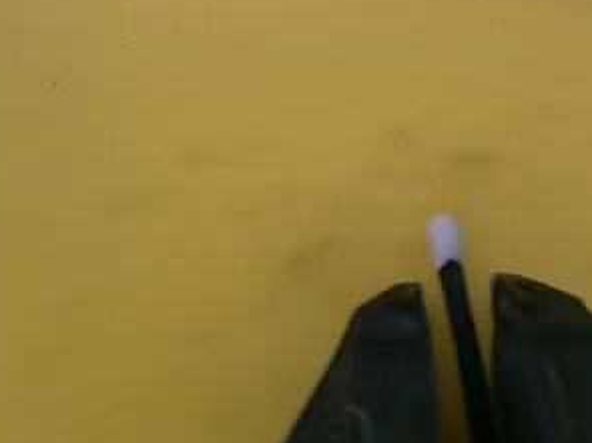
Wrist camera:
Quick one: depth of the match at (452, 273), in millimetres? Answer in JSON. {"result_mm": 108}
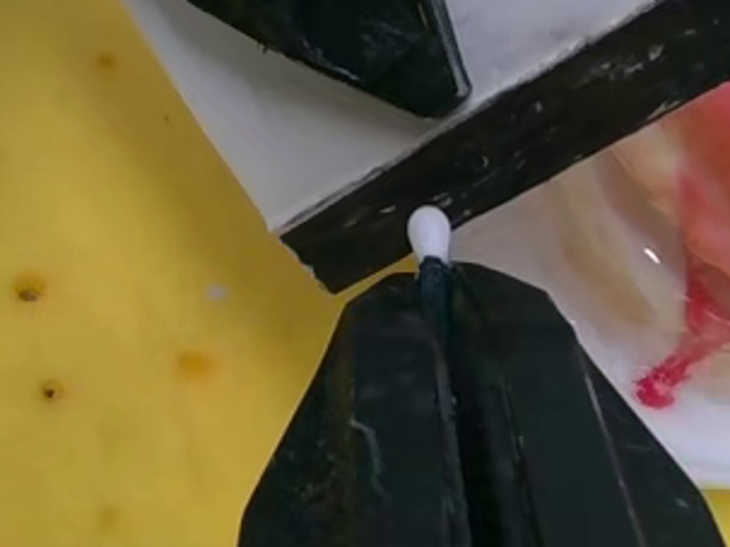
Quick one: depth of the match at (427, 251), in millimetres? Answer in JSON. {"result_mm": 109}
